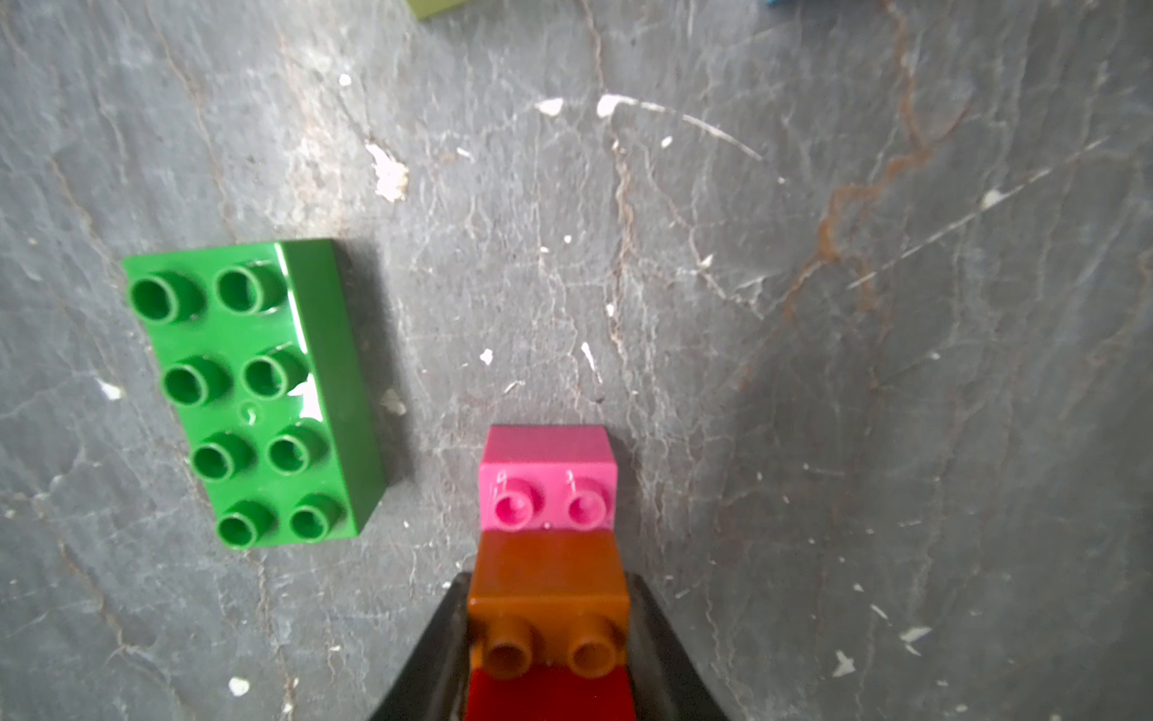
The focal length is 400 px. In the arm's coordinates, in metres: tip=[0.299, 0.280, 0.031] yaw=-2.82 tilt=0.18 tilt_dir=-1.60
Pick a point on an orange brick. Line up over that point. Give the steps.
Orange brick: at (548, 580)
Spot straight below the gripper: (557, 592)
Error right in the image ≈ -0.002 m
Error up in the image ≈ 0.012 m
Image right, in the arm's axes = (cos(yaw), sin(yaw)) = (cos(-2.82), sin(-2.82)) = (-0.949, -0.316)
Image up, in the arm's axes = (-sin(yaw), cos(yaw)) = (0.316, -0.949)
Move = error right × image right + error up × image up = -0.002 × (-0.949, -0.316) + 0.012 × (0.316, -0.949) = (0.006, -0.011) m
Target = tip + move = (0.299, 0.280) + (0.006, -0.011) = (0.305, 0.269) m
Distance to move = √(0.006² + (-0.011)²) = 0.013 m
Lined up before moving (within 0.02 m)? 0.013 < 0.02, so yes
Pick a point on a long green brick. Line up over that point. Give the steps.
Long green brick: at (256, 393)
Spot straight below the gripper: (557, 592)
Error right in the image ≈ -0.060 m
Error up in the image ≈ 0.047 m
Image right, in the arm's axes = (cos(yaw), sin(yaw)) = (cos(-2.82), sin(-2.82)) = (-0.949, -0.316)
Image up, in the arm's axes = (-sin(yaw), cos(yaw)) = (0.316, -0.949)
Move = error right × image right + error up × image up = -0.060 × (-0.949, -0.316) + 0.047 × (0.316, -0.949) = (0.072, -0.026) m
Target = tip + move = (0.299, 0.280) + (0.072, -0.026) = (0.371, 0.254) m
Distance to move = √(0.072² + (-0.026)²) = 0.077 m
Lined up before moving (within 0.02 m)? 0.077 ≥ 0.02, so no
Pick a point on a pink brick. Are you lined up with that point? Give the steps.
Pink brick: at (548, 477)
Spot straight below the gripper: (557, 592)
Error right in the image ≈ -0.002 m
Error up in the image ≈ 0.026 m
Image right, in the arm's axes = (cos(yaw), sin(yaw)) = (cos(-2.82), sin(-2.82)) = (-0.949, -0.316)
Image up, in the arm's axes = (-sin(yaw), cos(yaw)) = (0.316, -0.949)
Move = error right × image right + error up × image up = -0.002 × (-0.949, -0.316) + 0.026 × (0.316, -0.949) = (0.010, -0.024) m
Target = tip + move = (0.299, 0.280) + (0.010, -0.024) = (0.309, 0.256) m
Distance to move = √(0.010² + (-0.024)²) = 0.026 m
Lined up (within 0.02 m)? 0.026 ≥ 0.02, so no
